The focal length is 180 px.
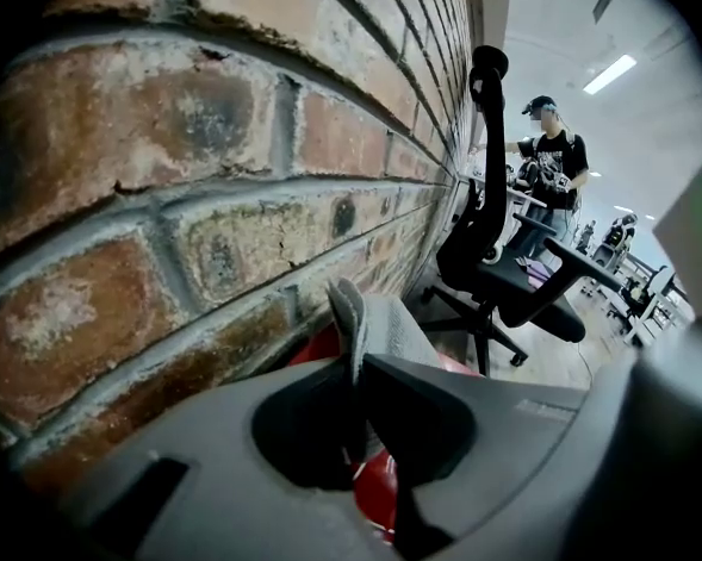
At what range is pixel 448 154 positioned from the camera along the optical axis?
49.8 cm

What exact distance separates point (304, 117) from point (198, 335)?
123 millimetres

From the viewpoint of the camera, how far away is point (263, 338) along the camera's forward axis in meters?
0.12

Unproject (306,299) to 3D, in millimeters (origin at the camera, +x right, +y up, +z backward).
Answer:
(-37, -16, -147)

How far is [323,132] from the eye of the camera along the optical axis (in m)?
0.08

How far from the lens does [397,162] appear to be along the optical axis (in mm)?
183

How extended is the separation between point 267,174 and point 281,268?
5.6 cm

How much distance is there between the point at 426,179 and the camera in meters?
0.34

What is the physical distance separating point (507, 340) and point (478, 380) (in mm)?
932

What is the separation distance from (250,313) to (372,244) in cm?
16.5

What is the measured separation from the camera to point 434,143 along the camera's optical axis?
291 millimetres

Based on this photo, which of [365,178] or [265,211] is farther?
[365,178]

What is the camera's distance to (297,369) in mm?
90

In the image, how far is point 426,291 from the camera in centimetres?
106.9

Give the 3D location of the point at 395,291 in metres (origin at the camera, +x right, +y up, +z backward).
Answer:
(0.141, -0.035, -0.565)

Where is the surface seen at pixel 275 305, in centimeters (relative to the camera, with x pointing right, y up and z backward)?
(-5.1, -1.7, -11.7)

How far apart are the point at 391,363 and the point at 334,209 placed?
0.11m

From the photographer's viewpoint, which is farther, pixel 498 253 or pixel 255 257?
pixel 498 253

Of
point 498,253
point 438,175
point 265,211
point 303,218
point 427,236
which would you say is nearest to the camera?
point 265,211

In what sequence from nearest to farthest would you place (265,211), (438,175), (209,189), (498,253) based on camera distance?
(209,189) < (265,211) < (438,175) < (498,253)

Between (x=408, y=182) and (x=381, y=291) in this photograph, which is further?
(x=381, y=291)

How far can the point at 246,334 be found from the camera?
10.3cm

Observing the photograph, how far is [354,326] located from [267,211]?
3.13 inches
